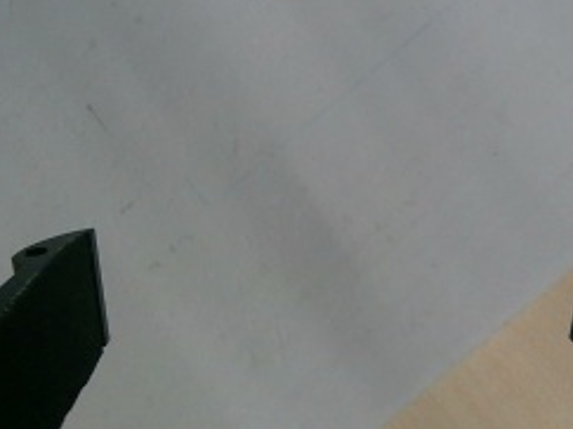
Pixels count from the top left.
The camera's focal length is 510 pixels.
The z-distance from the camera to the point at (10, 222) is 212 millimetres.
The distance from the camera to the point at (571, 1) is 228 millimetres.
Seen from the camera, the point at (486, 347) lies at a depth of 237 millimetres.
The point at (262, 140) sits 219 millimetres from the camera.
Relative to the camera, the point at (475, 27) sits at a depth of 225 millimetres.
